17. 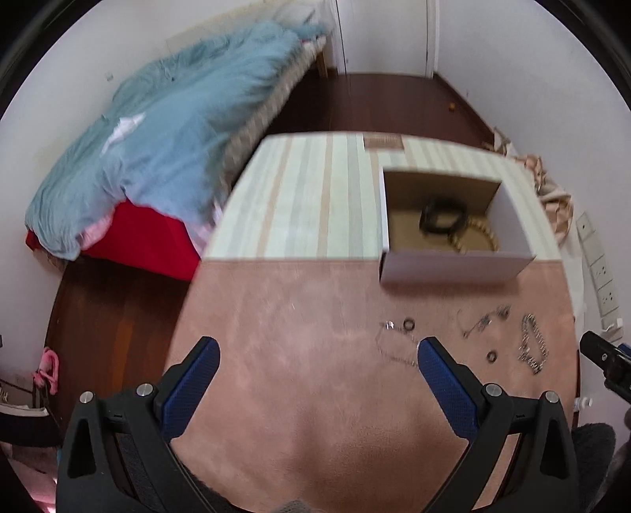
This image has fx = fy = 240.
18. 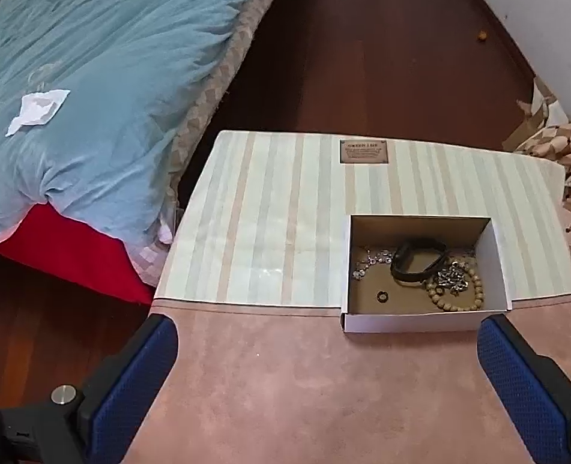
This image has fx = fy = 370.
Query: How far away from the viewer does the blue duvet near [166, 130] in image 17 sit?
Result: Looking through the camera, the blue duvet near [166, 130] in image 17 is about 31.6 centimetres away.
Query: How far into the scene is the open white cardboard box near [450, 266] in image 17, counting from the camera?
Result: The open white cardboard box near [450, 266] in image 17 has a depth from the camera of 22.3 centimetres.
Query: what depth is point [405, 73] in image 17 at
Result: Looking through the camera, point [405, 73] in image 17 is about 166.0 centimetres away.
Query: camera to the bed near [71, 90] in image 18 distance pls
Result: Seen from the camera, the bed near [71, 90] in image 18 lies at a depth of 48.7 centimetres.
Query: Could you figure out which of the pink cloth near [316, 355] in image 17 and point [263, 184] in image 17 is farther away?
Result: From the camera's viewpoint, the farther of the pink cloth near [316, 355] in image 17 and point [263, 184] in image 17 is point [263, 184] in image 17.
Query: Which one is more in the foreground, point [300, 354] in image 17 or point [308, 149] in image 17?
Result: Depth-wise, of point [300, 354] in image 17 and point [308, 149] in image 17, the nearer is point [300, 354] in image 17.
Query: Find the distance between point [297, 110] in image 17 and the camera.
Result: Relative to the camera, point [297, 110] in image 17 sits at a depth of 140.5 centimetres.
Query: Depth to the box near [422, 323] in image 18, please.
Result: The box near [422, 323] in image 18 sits 36.6 centimetres from the camera.
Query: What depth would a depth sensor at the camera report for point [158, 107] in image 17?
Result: The image puts point [158, 107] in image 17 at a depth of 33.9 centimetres.
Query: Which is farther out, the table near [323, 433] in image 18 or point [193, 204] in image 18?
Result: Of the table near [323, 433] in image 18 and point [193, 204] in image 18, the more remote from the camera is point [193, 204] in image 18.
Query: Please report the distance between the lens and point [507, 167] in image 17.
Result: Point [507, 167] in image 17 is at a depth of 34.3 centimetres.
